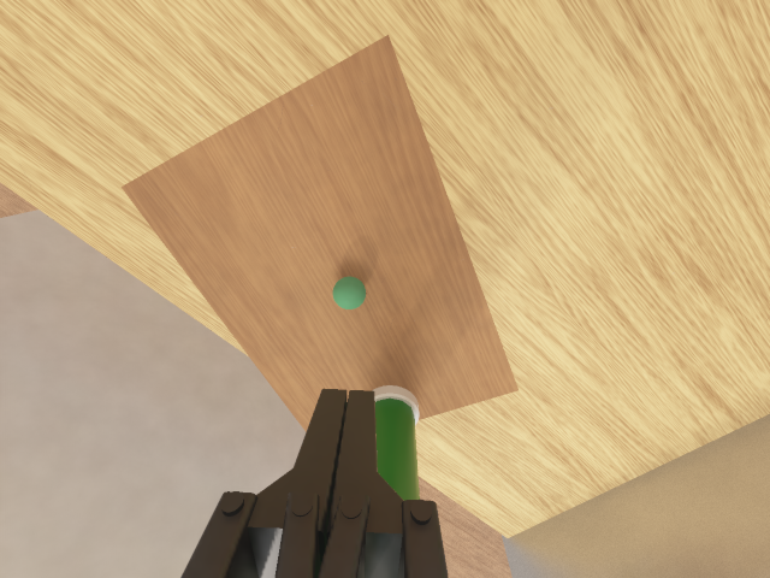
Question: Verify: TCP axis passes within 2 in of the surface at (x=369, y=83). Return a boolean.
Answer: False

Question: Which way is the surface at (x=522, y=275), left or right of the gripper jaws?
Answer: Right

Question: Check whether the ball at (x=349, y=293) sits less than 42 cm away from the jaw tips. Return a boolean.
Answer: True

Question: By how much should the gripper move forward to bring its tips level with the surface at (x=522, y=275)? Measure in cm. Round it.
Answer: 32 cm

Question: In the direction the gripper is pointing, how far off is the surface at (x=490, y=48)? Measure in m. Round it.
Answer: 0.32 m

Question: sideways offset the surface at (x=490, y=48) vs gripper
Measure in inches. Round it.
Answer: Right 4 in

